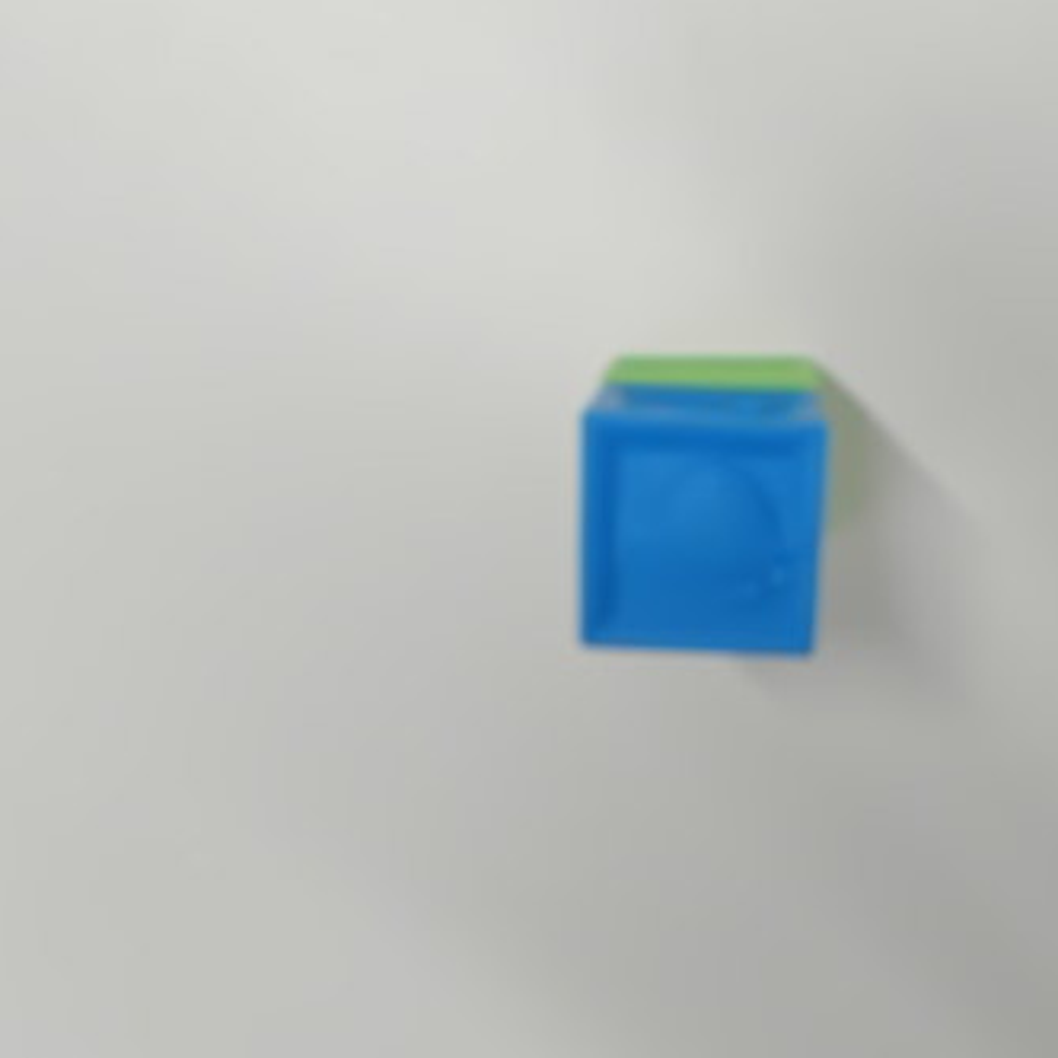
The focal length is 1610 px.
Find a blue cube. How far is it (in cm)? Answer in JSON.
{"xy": [699, 476], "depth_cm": 35.8}
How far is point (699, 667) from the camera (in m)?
0.473
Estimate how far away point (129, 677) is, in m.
0.474
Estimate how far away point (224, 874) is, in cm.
49.1
